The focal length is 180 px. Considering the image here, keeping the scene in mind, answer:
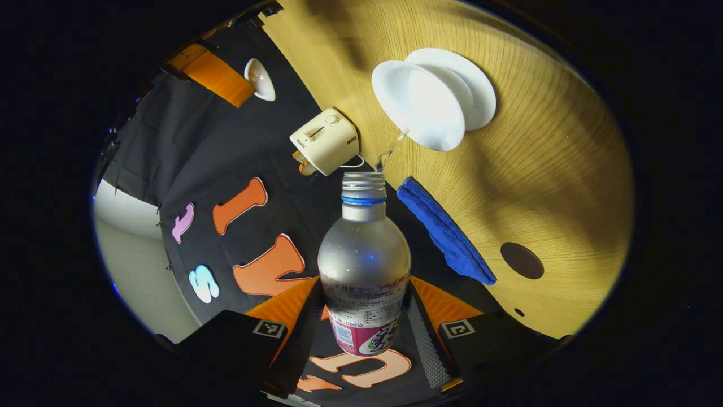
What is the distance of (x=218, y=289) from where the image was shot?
0.436 metres

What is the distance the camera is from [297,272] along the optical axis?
0.472 meters

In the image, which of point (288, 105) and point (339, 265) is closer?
point (339, 265)

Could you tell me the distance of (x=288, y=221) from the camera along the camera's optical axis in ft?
1.546

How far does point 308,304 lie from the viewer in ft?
0.310

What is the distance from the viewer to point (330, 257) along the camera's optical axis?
0.103 m

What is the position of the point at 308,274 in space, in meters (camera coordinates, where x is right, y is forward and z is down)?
(-0.152, 0.478, 0.222)

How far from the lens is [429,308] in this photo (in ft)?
0.282

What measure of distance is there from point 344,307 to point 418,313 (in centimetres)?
4.7

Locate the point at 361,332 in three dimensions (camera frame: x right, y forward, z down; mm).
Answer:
(1, 103, 103)

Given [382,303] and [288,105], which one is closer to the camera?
[382,303]

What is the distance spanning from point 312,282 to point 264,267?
44.4 cm

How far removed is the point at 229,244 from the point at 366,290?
53.9cm

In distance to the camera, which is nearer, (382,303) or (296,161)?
(382,303)

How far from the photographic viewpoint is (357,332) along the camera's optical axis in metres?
0.103

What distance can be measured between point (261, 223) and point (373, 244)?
0.461 m

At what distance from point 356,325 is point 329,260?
6.0cm

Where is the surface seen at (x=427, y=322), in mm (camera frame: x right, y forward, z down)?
(35, 73, 69)

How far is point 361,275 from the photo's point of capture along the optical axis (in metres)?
0.093

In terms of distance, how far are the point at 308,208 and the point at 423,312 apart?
440mm

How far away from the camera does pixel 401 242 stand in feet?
0.349
